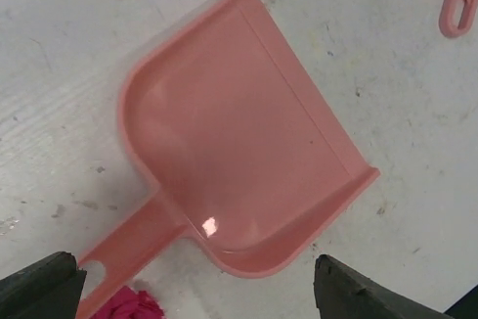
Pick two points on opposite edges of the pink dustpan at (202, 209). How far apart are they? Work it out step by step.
Physical size ≈ 12.3 cm
Edge pixels: (124, 86), (245, 277)
Size in the image = sqrt((245 - 124)^2 + (277 - 86)^2) = 226 px
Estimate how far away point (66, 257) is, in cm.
13.4
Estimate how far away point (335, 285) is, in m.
0.120
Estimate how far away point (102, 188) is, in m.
0.242
